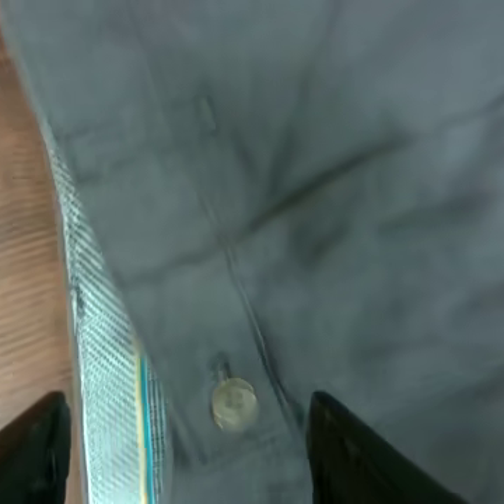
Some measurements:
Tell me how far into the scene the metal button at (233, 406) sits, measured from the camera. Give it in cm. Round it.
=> 16 cm
